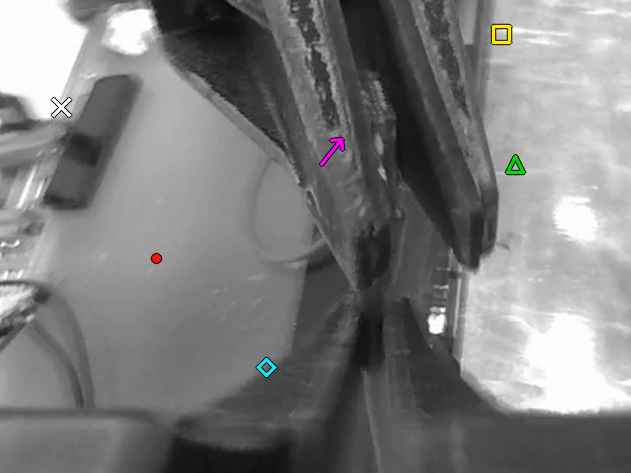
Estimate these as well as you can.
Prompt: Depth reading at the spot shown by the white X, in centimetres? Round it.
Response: Maybe 85 centimetres.

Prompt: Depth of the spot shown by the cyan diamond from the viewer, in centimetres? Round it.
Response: Approximately 10 centimetres.

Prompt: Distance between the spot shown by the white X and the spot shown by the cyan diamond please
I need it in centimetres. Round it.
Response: Estimated: 84 centimetres.

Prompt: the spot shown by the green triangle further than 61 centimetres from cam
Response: No

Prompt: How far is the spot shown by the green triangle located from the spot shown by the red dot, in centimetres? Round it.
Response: I get 34 centimetres.

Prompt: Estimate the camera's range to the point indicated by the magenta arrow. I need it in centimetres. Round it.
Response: Its depth is about 8 centimetres.

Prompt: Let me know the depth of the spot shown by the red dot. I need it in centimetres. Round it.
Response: It's roughly 59 centimetres from the lens.

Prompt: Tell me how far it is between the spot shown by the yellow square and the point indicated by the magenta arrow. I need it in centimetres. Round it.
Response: roughly 44 centimetres

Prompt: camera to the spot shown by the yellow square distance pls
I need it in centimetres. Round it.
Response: The spot shown by the yellow square sits about 46 centimetres away.

